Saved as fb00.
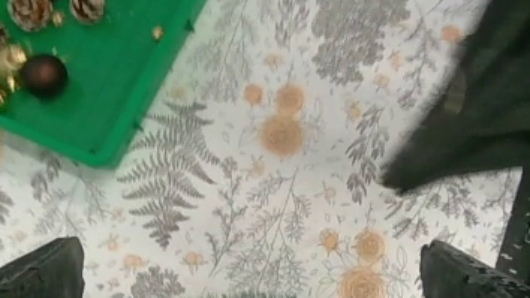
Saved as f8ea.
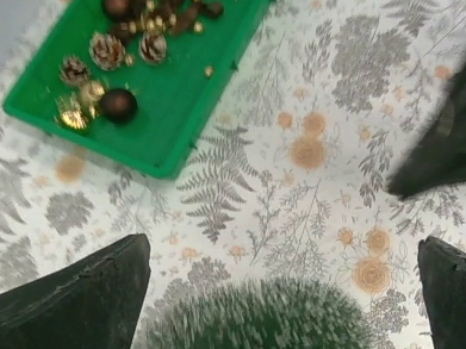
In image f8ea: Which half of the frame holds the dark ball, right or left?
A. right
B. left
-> B
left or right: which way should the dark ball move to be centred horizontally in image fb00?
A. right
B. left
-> A
